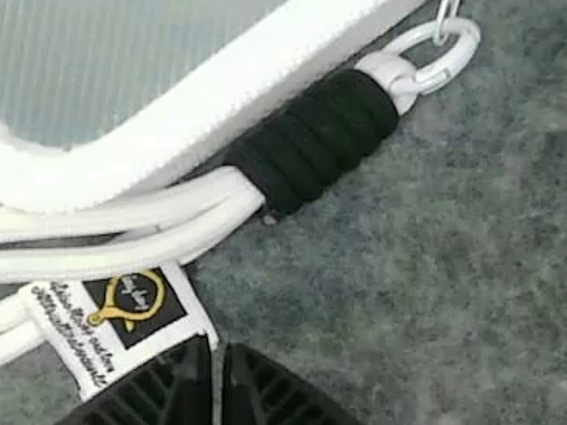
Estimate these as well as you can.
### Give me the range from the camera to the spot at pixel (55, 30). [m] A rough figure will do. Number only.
0.15

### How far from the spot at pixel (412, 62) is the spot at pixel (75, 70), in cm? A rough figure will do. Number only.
7

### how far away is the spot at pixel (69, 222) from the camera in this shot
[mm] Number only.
123

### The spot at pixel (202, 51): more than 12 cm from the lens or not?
Yes.

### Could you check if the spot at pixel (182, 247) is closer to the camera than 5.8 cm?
No.

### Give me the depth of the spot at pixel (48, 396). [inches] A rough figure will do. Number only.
5

